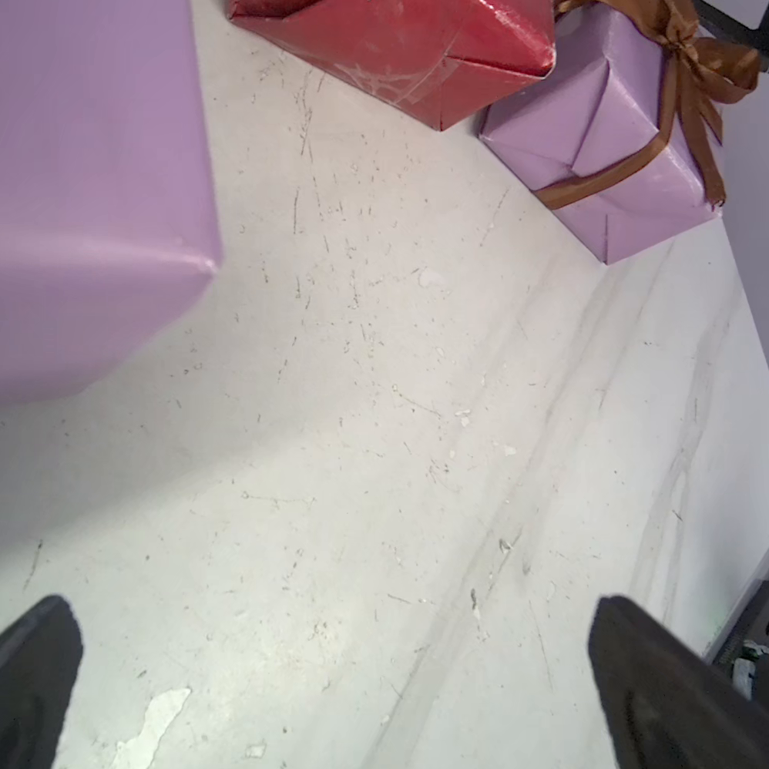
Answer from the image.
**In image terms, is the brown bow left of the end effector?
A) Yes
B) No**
B

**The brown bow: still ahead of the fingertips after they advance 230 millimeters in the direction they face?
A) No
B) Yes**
B

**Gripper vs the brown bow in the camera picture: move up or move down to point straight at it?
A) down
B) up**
B

